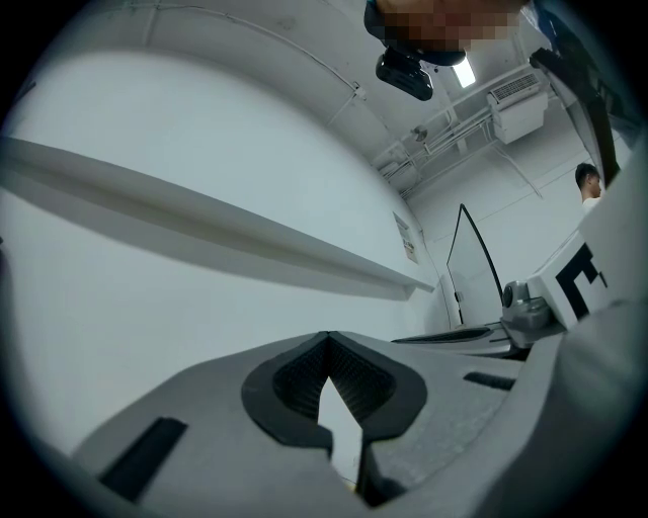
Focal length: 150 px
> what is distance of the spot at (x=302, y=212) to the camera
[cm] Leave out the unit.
60.0
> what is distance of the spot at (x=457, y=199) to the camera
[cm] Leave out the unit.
178.5
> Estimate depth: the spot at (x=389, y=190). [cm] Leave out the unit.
189.4
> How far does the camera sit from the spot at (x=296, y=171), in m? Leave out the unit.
0.682
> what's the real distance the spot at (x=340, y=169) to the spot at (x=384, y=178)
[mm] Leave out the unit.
1336
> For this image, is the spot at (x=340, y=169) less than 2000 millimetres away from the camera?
Yep
